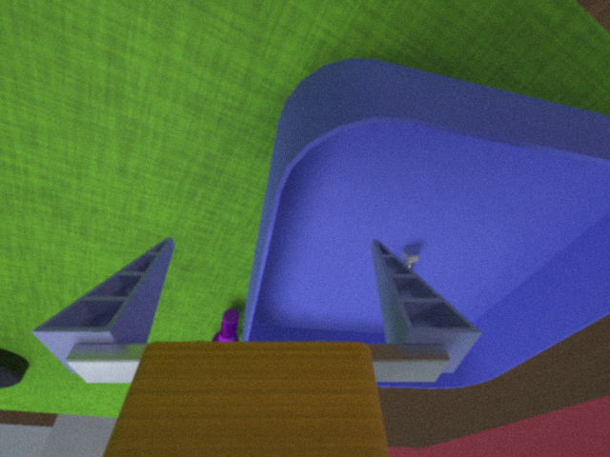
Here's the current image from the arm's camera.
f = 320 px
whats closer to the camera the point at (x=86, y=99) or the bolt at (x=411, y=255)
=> point at (x=86, y=99)
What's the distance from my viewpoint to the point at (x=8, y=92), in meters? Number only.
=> 0.161
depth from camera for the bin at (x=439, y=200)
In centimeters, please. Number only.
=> 22.4
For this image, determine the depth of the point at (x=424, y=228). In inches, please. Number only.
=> 9.6
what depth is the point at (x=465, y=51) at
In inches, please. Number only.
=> 6.2
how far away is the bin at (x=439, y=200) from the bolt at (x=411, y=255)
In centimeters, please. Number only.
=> 4.9
